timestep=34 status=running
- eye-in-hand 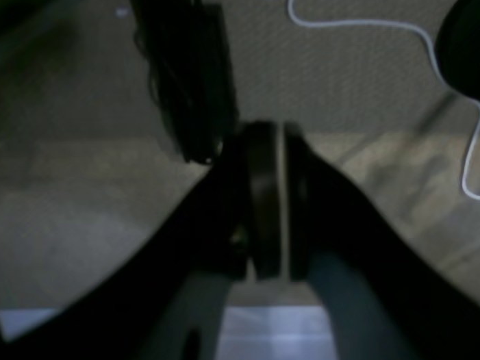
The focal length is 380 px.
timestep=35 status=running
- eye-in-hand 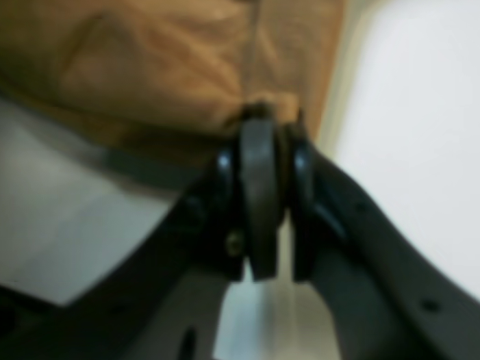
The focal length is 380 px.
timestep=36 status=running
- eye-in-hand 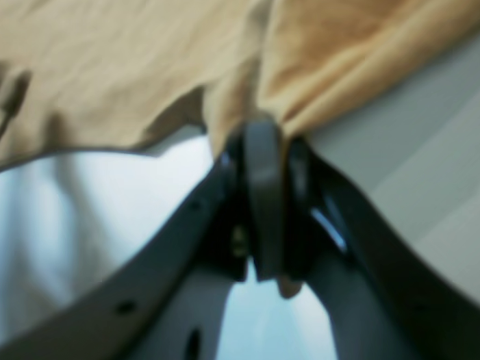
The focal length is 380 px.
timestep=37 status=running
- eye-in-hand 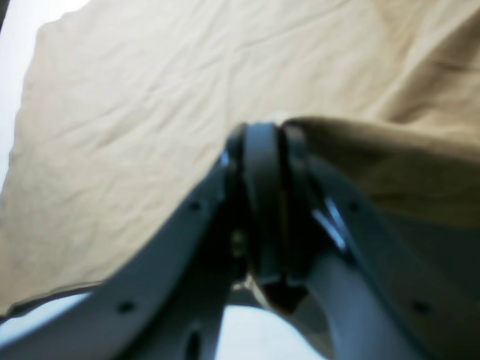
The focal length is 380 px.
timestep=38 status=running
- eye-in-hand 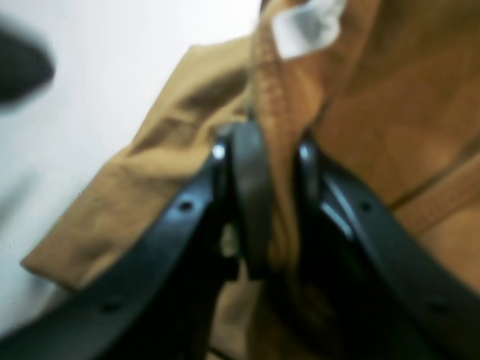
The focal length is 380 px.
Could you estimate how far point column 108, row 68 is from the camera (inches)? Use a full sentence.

In camera coordinates, point column 108, row 68 has a depth of 13in.

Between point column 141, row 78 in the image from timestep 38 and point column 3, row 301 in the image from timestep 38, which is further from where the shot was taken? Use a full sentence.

Checking point column 3, row 301 in the image from timestep 38 against point column 141, row 78 in the image from timestep 38, the farther from the camera turns out to be point column 141, row 78 in the image from timestep 38.

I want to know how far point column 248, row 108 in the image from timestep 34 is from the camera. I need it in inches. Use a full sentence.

Relative to the camera, point column 248, row 108 in the image from timestep 34 sits at a depth of 25in.

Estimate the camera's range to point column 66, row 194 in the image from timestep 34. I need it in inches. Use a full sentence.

The distance from the camera to point column 66, row 194 in the image from timestep 34 is 30in.

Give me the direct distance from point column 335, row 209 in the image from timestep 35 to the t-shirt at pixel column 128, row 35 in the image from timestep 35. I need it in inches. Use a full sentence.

Measured in 3D, the distance from point column 335, row 209 in the image from timestep 35 to the t-shirt at pixel column 128, row 35 in the image from timestep 35 is 4in.

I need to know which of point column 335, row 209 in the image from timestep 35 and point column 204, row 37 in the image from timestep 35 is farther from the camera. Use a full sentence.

Comparing how far point column 335, row 209 in the image from timestep 35 and point column 204, row 37 in the image from timestep 35 are from the camera, the farther is point column 204, row 37 in the image from timestep 35.

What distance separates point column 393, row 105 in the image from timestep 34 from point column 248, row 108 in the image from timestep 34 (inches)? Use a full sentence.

Point column 393, row 105 in the image from timestep 34 and point column 248, row 108 in the image from timestep 34 are 10in apart.

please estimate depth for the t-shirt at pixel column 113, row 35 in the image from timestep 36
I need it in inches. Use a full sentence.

Relative to the camera, the t-shirt at pixel column 113, row 35 in the image from timestep 36 sits at a depth of 11in.

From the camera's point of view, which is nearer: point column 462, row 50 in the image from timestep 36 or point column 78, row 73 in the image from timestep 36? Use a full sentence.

Measured from the camera, the closer of point column 462, row 50 in the image from timestep 36 and point column 78, row 73 in the image from timestep 36 is point column 462, row 50 in the image from timestep 36.

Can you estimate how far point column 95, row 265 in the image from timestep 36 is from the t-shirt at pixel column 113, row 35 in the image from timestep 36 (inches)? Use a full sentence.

Between the t-shirt at pixel column 113, row 35 in the image from timestep 36 and point column 95, row 265 in the image from timestep 36, the distance is 6in.

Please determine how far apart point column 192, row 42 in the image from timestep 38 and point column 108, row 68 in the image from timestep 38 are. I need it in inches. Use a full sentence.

Point column 108, row 68 in the image from timestep 38 lies at a distance from point column 192, row 42 in the image from timestep 38 of about 3in.

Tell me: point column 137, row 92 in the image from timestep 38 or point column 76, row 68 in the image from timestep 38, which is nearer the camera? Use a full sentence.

Comparing how far point column 137, row 92 in the image from timestep 38 and point column 76, row 68 in the image from timestep 38 are from the camera, the nearer is point column 137, row 92 in the image from timestep 38.

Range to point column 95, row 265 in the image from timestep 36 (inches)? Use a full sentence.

Measured from the camera, point column 95, row 265 in the image from timestep 36 is 10in away.

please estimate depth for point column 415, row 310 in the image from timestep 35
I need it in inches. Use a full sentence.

In camera coordinates, point column 415, row 310 in the image from timestep 35 has a depth of 2in.

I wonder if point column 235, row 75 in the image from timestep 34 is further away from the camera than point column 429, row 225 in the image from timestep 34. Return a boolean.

False

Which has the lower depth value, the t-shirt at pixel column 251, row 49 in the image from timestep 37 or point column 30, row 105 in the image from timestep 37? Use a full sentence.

Between the t-shirt at pixel column 251, row 49 in the image from timestep 37 and point column 30, row 105 in the image from timestep 37, the one closer to the camera is the t-shirt at pixel column 251, row 49 in the image from timestep 37.

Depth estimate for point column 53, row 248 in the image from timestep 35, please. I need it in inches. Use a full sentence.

Point column 53, row 248 in the image from timestep 35 has a depth from the camera of 6in.

